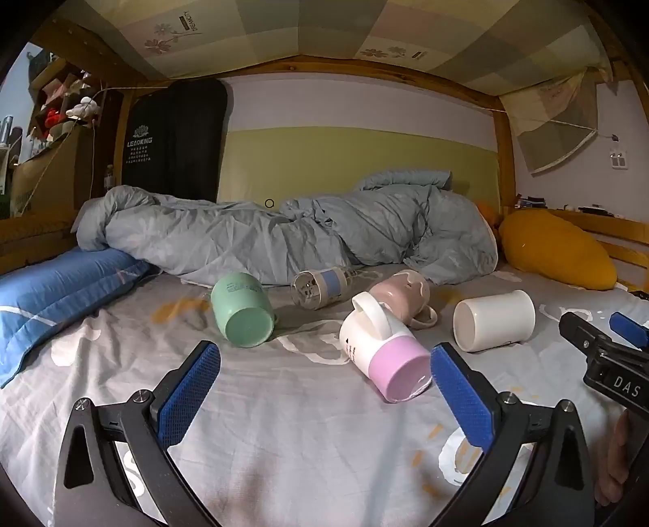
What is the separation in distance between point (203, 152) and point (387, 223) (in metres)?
0.785

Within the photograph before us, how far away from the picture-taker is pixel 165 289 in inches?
20.97

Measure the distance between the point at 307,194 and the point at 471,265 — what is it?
694 mm

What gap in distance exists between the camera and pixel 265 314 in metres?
0.329

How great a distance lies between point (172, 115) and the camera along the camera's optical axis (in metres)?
0.773

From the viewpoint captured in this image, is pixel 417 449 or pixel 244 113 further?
pixel 244 113

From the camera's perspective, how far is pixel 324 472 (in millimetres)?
137

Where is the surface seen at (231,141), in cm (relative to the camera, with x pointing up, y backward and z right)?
(55.5, -92.1, -39.4)

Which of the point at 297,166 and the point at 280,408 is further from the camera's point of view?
the point at 297,166

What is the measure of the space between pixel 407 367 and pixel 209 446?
186 millimetres

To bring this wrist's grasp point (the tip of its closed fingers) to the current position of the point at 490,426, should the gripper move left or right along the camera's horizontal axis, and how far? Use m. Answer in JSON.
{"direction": "right", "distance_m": 0.051}

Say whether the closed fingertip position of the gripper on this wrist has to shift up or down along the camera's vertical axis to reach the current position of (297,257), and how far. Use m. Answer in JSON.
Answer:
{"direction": "up", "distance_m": 0.067}

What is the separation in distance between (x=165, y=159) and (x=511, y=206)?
5.705 ft

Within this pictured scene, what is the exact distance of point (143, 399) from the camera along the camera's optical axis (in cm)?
6.1

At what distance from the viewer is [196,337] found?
327 millimetres

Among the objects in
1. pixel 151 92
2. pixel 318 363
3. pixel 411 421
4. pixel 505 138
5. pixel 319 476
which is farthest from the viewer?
pixel 505 138

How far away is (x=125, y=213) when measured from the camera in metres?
0.504

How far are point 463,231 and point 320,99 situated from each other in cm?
81.0

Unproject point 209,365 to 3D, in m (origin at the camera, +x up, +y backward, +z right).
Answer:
(-0.042, -0.097, -0.051)

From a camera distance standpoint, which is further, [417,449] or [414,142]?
[414,142]

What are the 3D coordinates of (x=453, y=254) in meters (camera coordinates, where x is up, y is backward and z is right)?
(0.045, -0.642, 0.373)

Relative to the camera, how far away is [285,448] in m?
0.160

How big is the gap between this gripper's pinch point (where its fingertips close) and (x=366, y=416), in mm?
127

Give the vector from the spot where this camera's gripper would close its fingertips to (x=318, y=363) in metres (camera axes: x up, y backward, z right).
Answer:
(-0.080, -0.165, -0.005)

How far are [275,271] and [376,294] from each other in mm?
284

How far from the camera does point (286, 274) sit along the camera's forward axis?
1.945ft

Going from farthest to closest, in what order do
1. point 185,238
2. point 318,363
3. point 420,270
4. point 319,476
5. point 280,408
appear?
point 420,270
point 185,238
point 318,363
point 280,408
point 319,476
